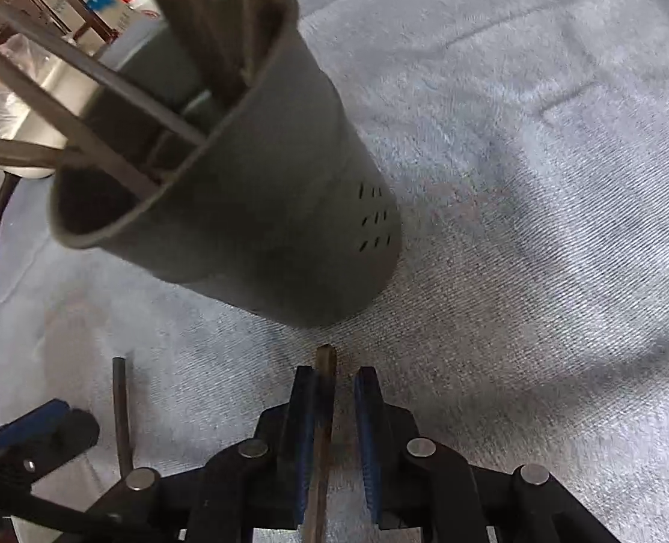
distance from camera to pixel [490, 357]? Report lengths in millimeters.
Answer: 117 millimetres
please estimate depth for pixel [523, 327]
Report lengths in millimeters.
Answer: 116 millimetres
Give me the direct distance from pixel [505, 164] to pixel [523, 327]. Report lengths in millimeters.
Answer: 66 millimetres
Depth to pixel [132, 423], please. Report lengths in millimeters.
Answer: 168 millimetres
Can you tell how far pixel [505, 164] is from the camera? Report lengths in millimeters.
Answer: 136 millimetres
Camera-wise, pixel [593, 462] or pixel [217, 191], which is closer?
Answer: pixel [217, 191]
